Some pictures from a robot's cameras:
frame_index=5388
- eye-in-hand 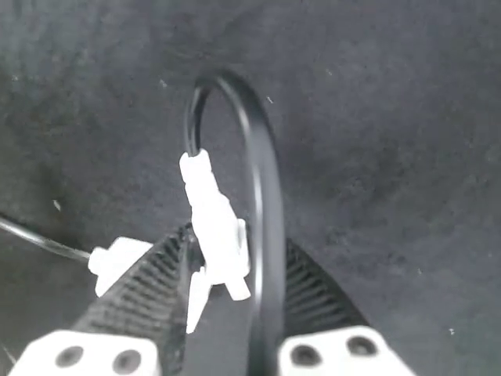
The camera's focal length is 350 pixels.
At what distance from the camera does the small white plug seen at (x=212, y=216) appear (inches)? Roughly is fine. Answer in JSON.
{"value_in": 5}
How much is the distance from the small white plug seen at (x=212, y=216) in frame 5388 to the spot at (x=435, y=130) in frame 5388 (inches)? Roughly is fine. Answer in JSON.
{"value_in": 4}
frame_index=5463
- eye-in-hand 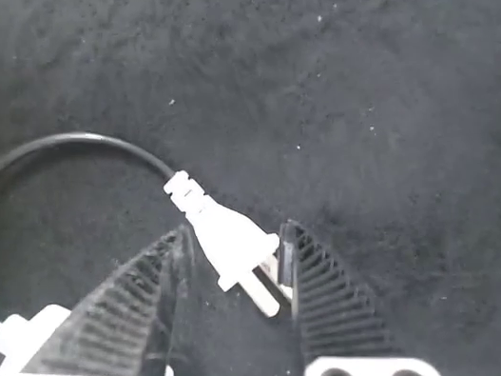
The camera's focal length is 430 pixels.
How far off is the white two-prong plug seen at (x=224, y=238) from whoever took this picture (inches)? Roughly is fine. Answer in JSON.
{"value_in": 5}
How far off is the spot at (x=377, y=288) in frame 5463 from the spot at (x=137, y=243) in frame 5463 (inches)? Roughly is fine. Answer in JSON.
{"value_in": 3}
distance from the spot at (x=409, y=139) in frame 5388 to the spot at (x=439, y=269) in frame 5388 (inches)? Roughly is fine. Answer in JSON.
{"value_in": 3}
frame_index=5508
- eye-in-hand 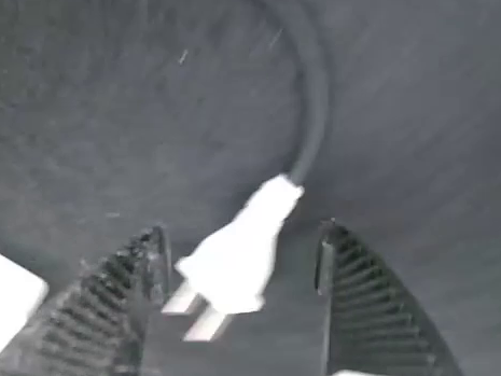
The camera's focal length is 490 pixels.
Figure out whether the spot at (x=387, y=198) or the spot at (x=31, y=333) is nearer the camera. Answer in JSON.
{"value": "spot at (x=31, y=333)"}
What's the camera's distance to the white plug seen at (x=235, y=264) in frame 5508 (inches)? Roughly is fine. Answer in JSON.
{"value_in": 6}
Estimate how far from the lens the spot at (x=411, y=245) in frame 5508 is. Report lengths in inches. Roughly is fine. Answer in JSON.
{"value_in": 6}
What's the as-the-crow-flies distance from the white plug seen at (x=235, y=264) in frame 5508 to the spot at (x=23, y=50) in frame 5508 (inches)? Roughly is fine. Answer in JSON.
{"value_in": 3}
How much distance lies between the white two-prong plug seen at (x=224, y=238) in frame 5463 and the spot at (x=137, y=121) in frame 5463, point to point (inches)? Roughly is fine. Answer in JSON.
{"value_in": 2}
